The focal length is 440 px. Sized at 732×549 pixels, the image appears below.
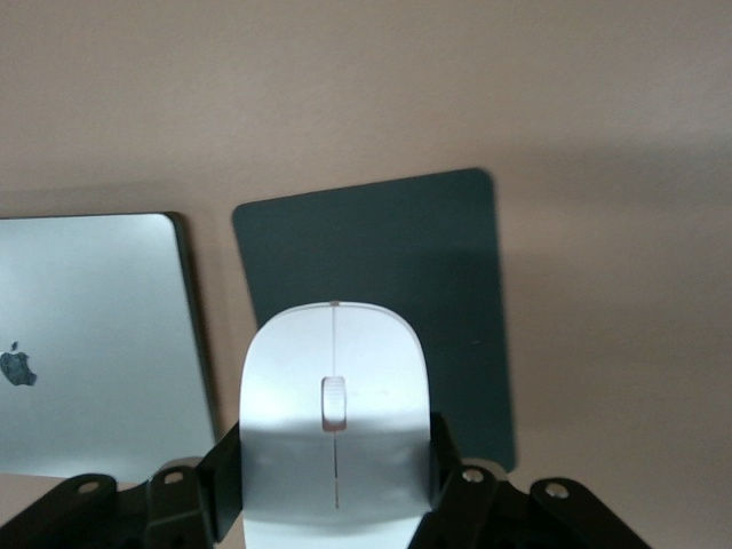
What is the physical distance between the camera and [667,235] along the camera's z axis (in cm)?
24.6

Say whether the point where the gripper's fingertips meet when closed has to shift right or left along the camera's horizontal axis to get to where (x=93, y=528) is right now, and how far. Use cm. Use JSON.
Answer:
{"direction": "left", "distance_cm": 5.1}

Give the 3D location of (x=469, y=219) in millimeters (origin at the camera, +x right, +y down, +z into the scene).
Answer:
(58, -35, 259)

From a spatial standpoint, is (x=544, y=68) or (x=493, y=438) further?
(x=493, y=438)

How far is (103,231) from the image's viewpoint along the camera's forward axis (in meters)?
0.29

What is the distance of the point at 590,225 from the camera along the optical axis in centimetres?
25.1

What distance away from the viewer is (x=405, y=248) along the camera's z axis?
270mm

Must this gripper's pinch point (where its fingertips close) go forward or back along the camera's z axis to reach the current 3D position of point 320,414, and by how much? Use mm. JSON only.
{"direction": "back", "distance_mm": 35}

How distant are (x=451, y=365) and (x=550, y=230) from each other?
4.09 inches

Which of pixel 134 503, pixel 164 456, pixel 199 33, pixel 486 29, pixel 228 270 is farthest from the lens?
pixel 164 456

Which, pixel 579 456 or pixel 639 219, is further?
pixel 579 456

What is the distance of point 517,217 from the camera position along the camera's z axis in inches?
10.07

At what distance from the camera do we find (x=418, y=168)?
0.26 metres

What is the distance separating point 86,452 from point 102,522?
1.006 ft

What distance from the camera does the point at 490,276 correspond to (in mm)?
267

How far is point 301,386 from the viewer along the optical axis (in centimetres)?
13.0

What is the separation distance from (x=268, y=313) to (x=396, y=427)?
185mm

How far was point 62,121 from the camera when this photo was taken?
0.919ft

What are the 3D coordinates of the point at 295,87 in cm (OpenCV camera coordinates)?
(-4.2, -11.0, 25.3)

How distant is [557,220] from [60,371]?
14.13 inches

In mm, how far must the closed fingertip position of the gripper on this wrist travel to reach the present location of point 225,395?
184

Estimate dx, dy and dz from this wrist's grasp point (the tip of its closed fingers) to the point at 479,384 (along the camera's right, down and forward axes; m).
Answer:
(0.082, 0.006, 0.124)

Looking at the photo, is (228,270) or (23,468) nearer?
(228,270)

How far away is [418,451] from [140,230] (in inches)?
9.31

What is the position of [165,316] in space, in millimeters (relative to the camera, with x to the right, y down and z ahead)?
(-138, 25, 297)

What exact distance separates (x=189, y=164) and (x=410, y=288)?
0.16 metres

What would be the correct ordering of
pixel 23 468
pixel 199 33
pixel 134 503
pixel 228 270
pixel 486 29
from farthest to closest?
pixel 23 468 → pixel 228 270 → pixel 199 33 → pixel 486 29 → pixel 134 503
